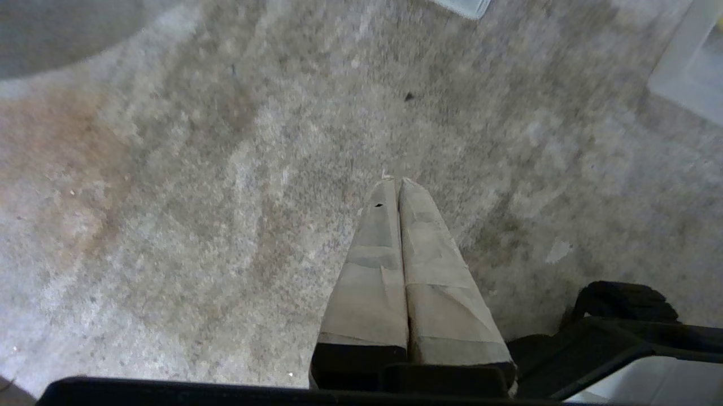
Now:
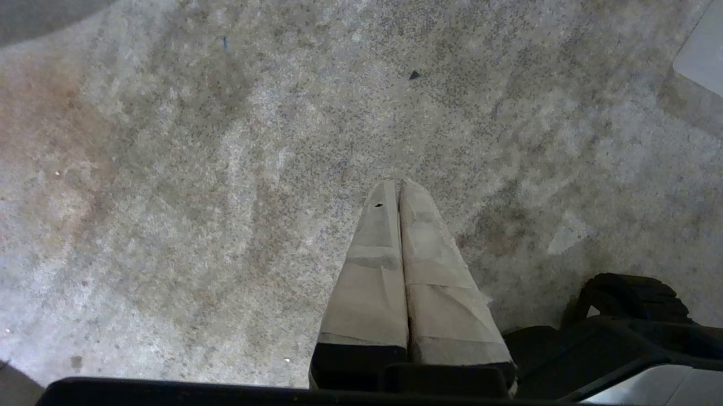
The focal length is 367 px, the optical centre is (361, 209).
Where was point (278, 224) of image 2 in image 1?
[282, 238]
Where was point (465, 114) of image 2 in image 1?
[458, 132]
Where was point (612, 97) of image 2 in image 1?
[593, 114]
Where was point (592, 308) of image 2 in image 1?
[586, 314]
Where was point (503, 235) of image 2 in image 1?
[498, 246]
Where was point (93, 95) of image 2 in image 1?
[110, 119]
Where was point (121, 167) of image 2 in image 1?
[133, 186]
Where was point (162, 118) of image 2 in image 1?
[174, 139]
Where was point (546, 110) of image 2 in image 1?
[533, 127]
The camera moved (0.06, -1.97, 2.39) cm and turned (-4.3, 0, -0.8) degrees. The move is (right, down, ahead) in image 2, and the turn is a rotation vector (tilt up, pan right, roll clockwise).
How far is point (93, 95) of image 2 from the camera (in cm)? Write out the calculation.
Same point in image 1: (110, 119)
Lens distortion: small
Corrected for the turn = (110, 119) rotated by (4.3, 0, 0.8) degrees = (106, 86)
Disparity in x = 106 - 93 = 13 px
Pixels from centre = 106 - 361 = -255 px
Depth = (focal length * move right - pixels from centre * move ahead) / disparity = (367 * 0.06 - (-255) * 2.39) / 13 = (22.02 - (-609.45)) / 13 = 631.47 / 13 = 48.6 cm
